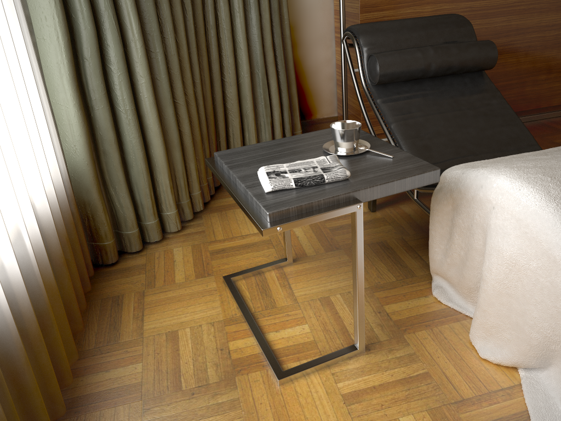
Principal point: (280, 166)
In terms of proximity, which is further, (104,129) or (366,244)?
(366,244)

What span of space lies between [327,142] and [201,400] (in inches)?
33.3

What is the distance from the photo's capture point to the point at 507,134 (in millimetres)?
1954

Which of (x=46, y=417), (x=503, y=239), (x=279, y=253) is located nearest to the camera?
(x=46, y=417)

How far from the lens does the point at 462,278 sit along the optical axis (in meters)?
1.52

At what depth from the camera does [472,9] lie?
2.81m

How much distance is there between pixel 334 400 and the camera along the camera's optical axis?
1.28 meters

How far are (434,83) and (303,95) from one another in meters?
1.22

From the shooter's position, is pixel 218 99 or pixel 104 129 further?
pixel 218 99

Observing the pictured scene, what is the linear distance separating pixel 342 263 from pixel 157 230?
0.80 meters

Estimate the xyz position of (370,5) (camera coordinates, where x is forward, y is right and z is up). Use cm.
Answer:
(266, 49, 88)

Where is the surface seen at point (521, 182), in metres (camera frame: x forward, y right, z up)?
(1.25, 0.62, -0.04)

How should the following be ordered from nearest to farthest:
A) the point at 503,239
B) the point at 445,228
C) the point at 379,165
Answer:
the point at 503,239
the point at 379,165
the point at 445,228

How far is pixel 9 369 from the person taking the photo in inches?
41.2

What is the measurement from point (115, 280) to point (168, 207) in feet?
1.25

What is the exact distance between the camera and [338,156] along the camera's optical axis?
1477 millimetres

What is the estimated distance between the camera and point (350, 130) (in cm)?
146

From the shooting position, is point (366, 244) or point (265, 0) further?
point (265, 0)

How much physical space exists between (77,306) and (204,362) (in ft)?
1.47

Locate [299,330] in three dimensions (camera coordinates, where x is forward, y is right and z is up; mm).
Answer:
(1533, 60, -517)

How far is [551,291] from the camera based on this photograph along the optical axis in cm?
115

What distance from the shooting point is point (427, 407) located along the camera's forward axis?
48.7 inches

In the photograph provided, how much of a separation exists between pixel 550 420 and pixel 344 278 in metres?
0.76
